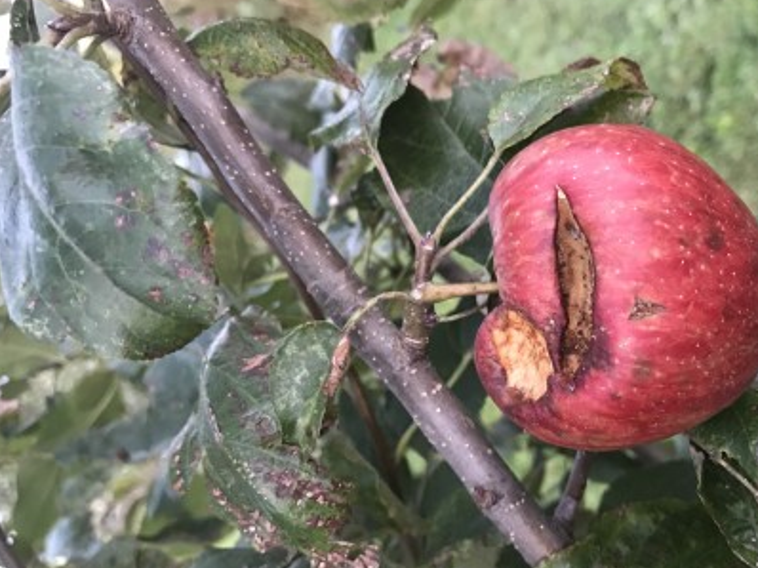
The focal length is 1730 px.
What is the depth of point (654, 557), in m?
0.426
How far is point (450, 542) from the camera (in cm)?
52.1
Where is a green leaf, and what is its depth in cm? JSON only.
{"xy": [263, 439], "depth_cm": 41.9}
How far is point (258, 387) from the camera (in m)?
0.428
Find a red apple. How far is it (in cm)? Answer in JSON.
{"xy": [619, 290], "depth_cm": 38.6}
